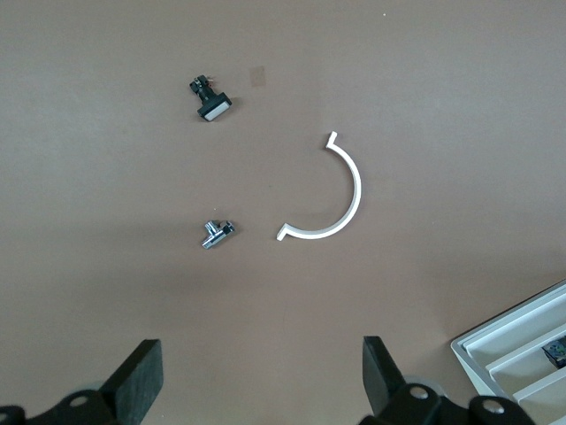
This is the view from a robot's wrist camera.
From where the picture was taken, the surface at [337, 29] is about 52.5 cm away.
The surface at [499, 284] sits 58.9 cm from the camera.
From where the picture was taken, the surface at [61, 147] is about 56.0 cm away.
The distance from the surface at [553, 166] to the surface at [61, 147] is 80.7 cm.
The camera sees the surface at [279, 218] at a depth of 57.5 cm.
